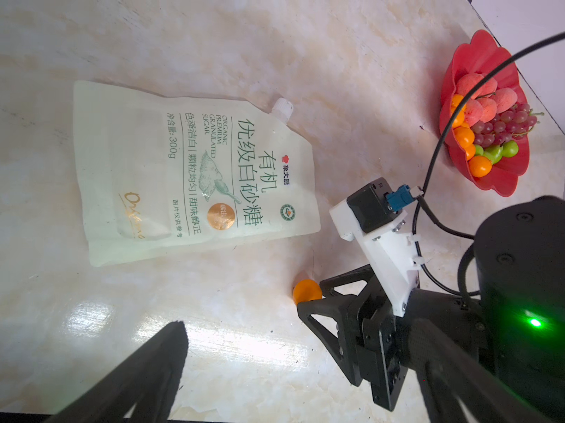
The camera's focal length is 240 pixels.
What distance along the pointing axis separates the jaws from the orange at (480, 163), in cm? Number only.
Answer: 29.8
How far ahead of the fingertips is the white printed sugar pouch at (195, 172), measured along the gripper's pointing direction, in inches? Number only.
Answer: 5.7
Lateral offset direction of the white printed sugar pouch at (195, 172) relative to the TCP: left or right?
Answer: left
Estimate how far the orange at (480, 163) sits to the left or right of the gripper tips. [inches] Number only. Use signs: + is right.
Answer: 11.7
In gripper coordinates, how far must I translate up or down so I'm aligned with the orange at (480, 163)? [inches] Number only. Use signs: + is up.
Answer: -1.3
